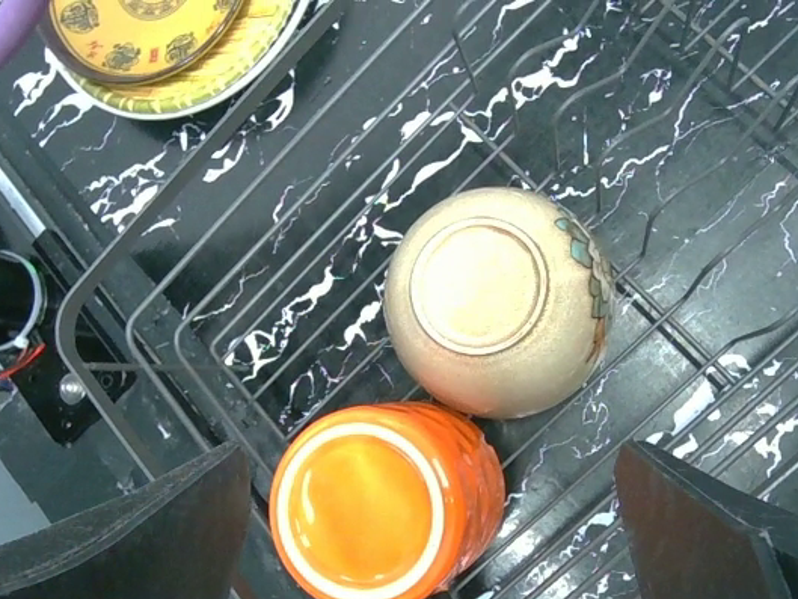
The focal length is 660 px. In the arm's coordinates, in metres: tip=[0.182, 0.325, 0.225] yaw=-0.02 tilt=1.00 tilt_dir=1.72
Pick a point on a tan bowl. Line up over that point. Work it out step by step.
Tan bowl: pixel (497, 290)
Going straight down, the gripper lands at: (535, 441)
Error right in the picture ≈ -0.004 m
Error up in the picture ≈ 0.063 m
Picture right, in the arm's axes = (cos(yaw), sin(yaw)) = (cos(-0.02), sin(-0.02)) = (1.000, -0.020)
Picture up, in the arm's axes = (-sin(yaw), cos(yaw)) = (0.020, 1.000)
Move = error right × picture right + error up × picture up = -0.004 × (1.000, -0.020) + 0.063 × (0.020, 1.000) = (-0.003, 0.063) m
Goal = tip + move = (0.182, 0.325) + (-0.003, 0.063) = (0.179, 0.388) m
Length of the move = √((-0.003)² + 0.063²) = 0.063 m
Lined up already (within 0.02 m)? 0.063 ≥ 0.02, so no
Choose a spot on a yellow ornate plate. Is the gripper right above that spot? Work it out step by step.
Yellow ornate plate: pixel (124, 41)
Going straight down, the gripper lands at: (535, 441)
Error right in the picture ≈ -0.242 m
Error up in the picture ≈ 0.247 m
Picture right, in the arm's axes = (cos(yaw), sin(yaw)) = (cos(-0.02), sin(-0.02)) = (1.000, -0.020)
Picture up, in the arm's axes = (-sin(yaw), cos(yaw)) = (0.020, 1.000)
Move = error right × picture right + error up × picture up = -0.242 × (1.000, -0.020) + 0.247 × (0.020, 1.000) = (-0.237, 0.252) m
Goal = tip + move = (0.182, 0.325) + (-0.237, 0.252) = (-0.055, 0.577) m
Length of the move = √((-0.237)² + 0.252²) = 0.346 m
Lined up (within 0.02 m)? 0.346 ≥ 0.02, so no
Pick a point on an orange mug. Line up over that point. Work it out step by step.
Orange mug: pixel (386, 501)
Going straight down, the gripper lands at: (535, 441)
Error right in the picture ≈ -0.047 m
Error up in the picture ≈ -0.022 m
Picture right, in the arm's axes = (cos(yaw), sin(yaw)) = (cos(-0.02), sin(-0.02)) = (1.000, -0.020)
Picture up, in the arm's axes = (-sin(yaw), cos(yaw)) = (0.020, 1.000)
Move = error right × picture right + error up × picture up = -0.047 × (1.000, -0.020) + (-0.022) × (0.020, 1.000) = (-0.047, -0.021) m
Goal = tip + move = (0.182, 0.325) + (-0.047, -0.021) = (0.135, 0.304) m
Length of the move = √((-0.047)² + (-0.021)²) = 0.051 m
Lined up already (within 0.02 m)? 0.051 ≥ 0.02, so no
